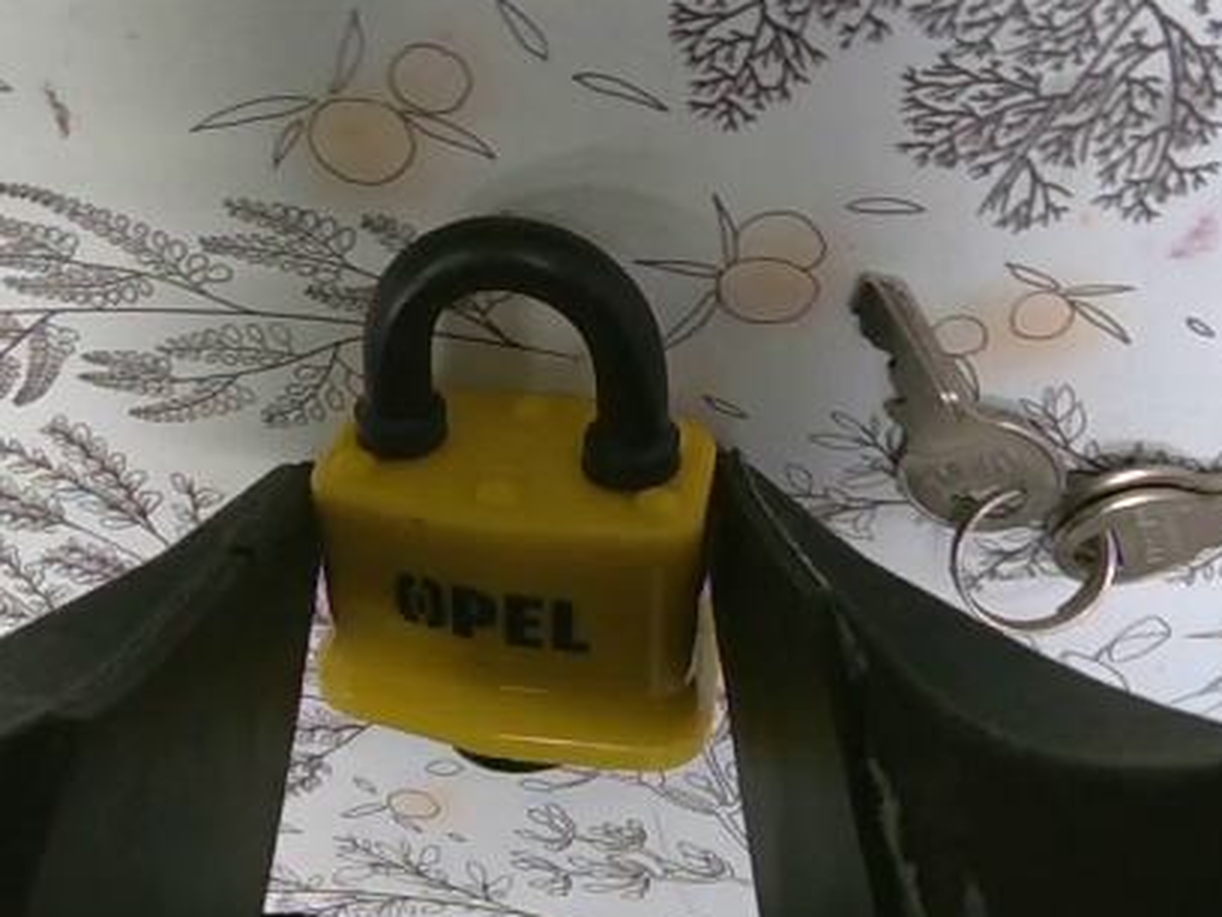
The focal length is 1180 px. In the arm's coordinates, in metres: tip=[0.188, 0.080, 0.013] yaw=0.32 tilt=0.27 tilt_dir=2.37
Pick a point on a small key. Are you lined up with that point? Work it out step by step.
Small key: at (1166, 513)
Where the gripper would land: (514, 491)
Offset right in the picture ≈ 0.078 m
Offset up in the picture ≈ 0.005 m
Picture right, in the arm's axes = (cos(yaw), sin(yaw)) = (cos(0.32), sin(0.32)) = (0.949, 0.315)
Picture up, in the arm's axes = (-sin(yaw), cos(yaw)) = (-0.315, 0.949)
Move = offset right × picture right + offset up × picture up = 0.078 × (0.949, 0.315) + 0.005 × (-0.315, 0.949) = (0.072, 0.029) m
Target = tip + move = (0.188, 0.080) + (0.072, 0.029) = (0.260, 0.109) m
Distance to move = √(0.072² + 0.029²) = 0.078 m
Lined up (within 0.02 m)? 0.078 ≥ 0.02, so no
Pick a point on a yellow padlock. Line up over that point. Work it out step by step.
Yellow padlock: at (513, 537)
Where the gripper would land: (514, 491)
Offset right in the picture ≈ 0.003 m
Offset up in the picture ≈ 0.013 m (measured in the arm's xy plane; from this camera angle, the point appears below the landing spot)
Picture right, in the arm's axes = (cos(yaw), sin(yaw)) = (cos(0.32), sin(0.32)) = (0.949, 0.315)
Picture up, in the arm's axes = (-sin(yaw), cos(yaw)) = (-0.315, 0.949)
Move = offset right × picture right + offset up × picture up = 0.003 × (0.949, 0.315) + 0.013 × (-0.315, 0.949) = (-0.001, 0.013) m
Target = tip + move = (0.188, 0.080) + (-0.001, 0.013) = (0.187, 0.093) m
Distance to move = √((-0.001)² + 0.013²) = 0.013 m
Lined up already (within 0.02 m)? 0.013 < 0.02, so yes
